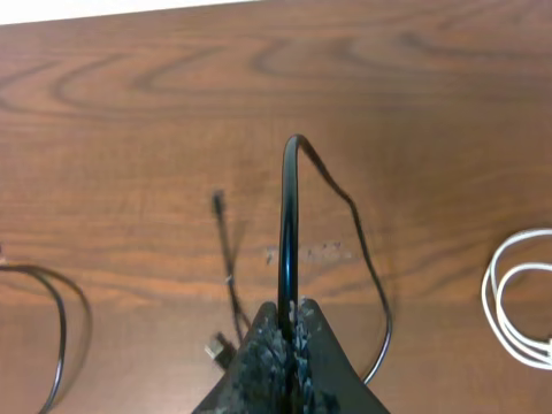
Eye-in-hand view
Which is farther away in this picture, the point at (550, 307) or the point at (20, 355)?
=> The point at (20, 355)
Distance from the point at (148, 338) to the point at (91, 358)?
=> 5.8 cm
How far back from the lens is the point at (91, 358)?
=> 34.9 cm
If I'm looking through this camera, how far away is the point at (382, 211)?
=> 35.2 cm
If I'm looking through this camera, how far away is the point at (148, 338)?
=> 34.7 cm
